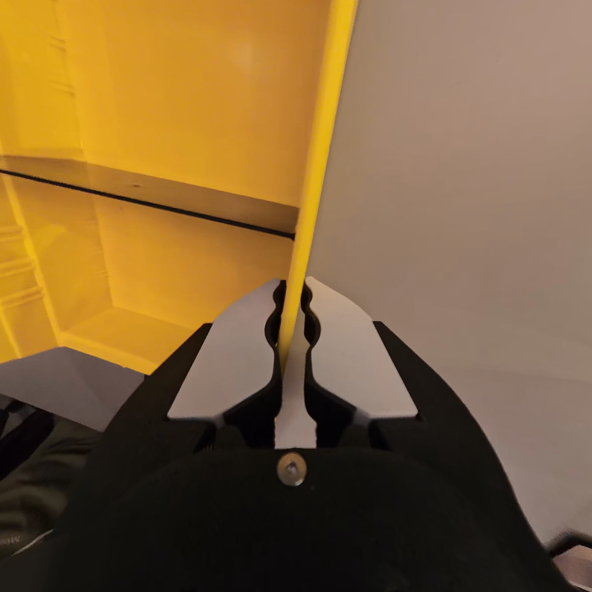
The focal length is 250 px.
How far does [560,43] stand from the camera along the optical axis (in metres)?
0.113

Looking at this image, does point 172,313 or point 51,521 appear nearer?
point 172,313

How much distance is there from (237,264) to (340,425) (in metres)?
0.148

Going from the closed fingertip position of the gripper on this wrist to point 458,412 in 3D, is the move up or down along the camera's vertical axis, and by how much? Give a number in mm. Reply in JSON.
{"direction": "down", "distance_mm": 37}

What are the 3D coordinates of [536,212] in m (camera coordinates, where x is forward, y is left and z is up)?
(0.141, -0.137, 0.047)

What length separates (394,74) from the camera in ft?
0.430

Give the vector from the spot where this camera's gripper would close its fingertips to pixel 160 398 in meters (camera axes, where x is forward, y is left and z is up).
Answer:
(-0.077, 0.036, -0.035)

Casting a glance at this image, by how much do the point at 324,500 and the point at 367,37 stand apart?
0.192 m

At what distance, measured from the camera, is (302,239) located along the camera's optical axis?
0.092 m

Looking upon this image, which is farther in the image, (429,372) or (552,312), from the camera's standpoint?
(552,312)

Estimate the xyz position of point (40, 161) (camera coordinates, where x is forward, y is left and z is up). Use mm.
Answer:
(158, 163, 86)

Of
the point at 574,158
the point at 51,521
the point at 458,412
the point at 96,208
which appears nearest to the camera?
the point at 458,412

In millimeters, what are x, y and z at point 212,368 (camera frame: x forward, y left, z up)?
(77, 26, -23)

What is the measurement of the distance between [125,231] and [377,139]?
0.198 metres

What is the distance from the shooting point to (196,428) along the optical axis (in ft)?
0.202

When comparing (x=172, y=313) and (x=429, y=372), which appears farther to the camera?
(x=172, y=313)

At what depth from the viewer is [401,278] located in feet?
0.571

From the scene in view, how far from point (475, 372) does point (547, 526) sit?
0.195 metres

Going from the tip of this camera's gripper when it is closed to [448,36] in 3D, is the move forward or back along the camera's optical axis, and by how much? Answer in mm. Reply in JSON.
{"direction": "back", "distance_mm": 24}

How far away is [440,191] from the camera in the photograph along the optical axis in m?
0.147

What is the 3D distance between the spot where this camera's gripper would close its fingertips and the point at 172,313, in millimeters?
139

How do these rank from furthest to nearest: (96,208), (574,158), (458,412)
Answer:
1. (96,208)
2. (574,158)
3. (458,412)

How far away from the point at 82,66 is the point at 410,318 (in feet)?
0.913

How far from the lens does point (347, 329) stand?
9.3 cm

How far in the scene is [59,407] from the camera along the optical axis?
37.2cm

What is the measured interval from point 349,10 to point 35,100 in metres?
0.201

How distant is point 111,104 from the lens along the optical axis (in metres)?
0.166
